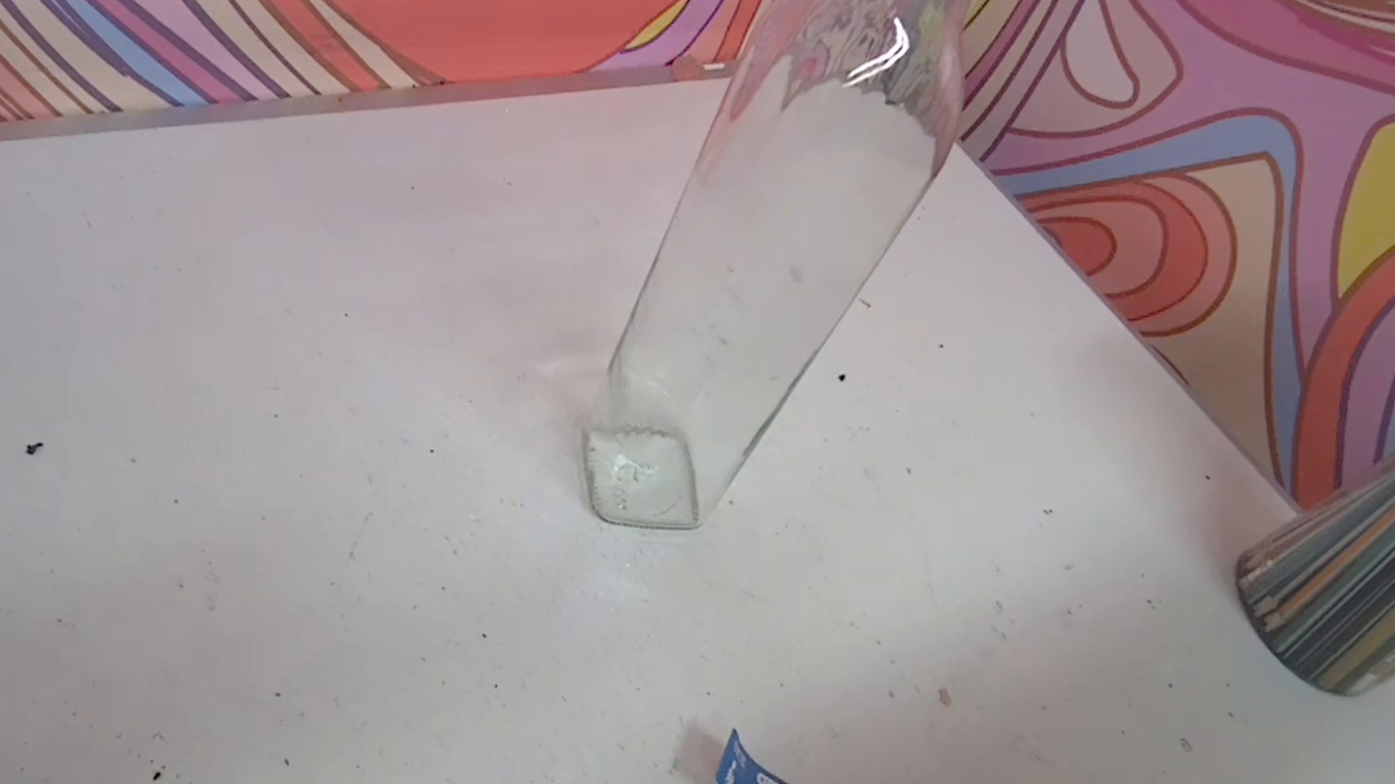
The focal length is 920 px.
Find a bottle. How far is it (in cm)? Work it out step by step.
Location: (828, 139)
Edge pixels: (737, 64), (948, 154)
Apparent size = sqrt((948 - 737)^2 + (154 - 64)^2) = 229 px
Real size ≈ 6.5 cm
Depth = focal length * real size / apparent size = 920 * 6.5 / 229 = 26.1 cm
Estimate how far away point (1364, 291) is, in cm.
55.7
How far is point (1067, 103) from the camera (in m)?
0.67
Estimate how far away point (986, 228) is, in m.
0.61
